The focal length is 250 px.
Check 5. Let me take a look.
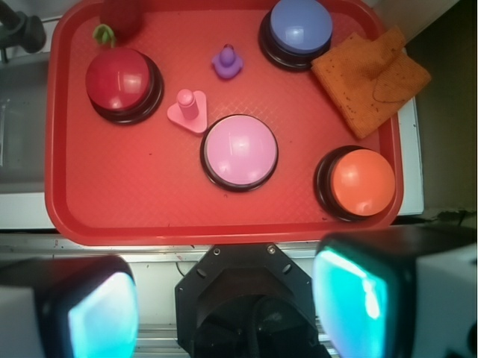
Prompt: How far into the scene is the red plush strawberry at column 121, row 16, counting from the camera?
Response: It's roughly 25.7 centimetres from the lens.

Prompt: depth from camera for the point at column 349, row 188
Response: That's 24.3 centimetres.

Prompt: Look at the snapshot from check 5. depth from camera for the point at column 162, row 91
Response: 27.9 centimetres.

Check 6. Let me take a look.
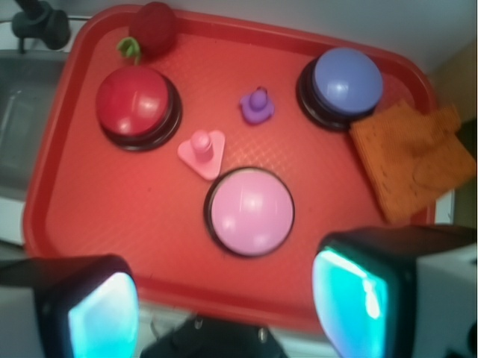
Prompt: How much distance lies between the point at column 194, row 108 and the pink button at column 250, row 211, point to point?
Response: Close to 12.5 centimetres.

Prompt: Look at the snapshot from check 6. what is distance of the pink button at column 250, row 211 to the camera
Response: The camera is 21.1 centimetres from the pink button at column 250, row 211.

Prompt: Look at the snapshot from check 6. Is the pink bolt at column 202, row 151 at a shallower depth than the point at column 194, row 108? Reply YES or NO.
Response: YES.

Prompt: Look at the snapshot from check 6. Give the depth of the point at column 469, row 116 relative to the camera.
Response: It's roughly 20.5 centimetres from the lens.

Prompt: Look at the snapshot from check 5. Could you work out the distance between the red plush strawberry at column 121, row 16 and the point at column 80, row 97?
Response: 10.3 centimetres or so.

